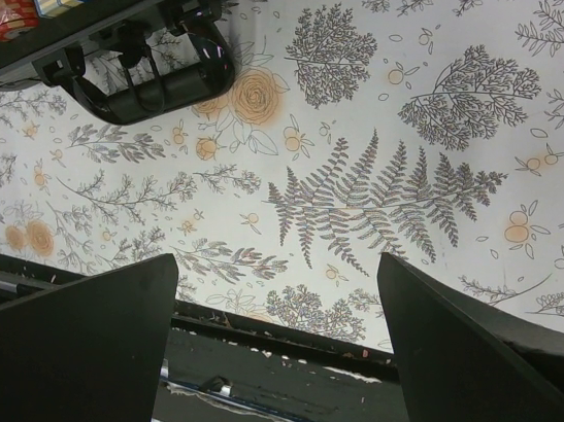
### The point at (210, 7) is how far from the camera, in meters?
0.236 m.

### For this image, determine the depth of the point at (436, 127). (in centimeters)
24.9 cm.

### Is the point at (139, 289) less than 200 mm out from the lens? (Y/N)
Y.

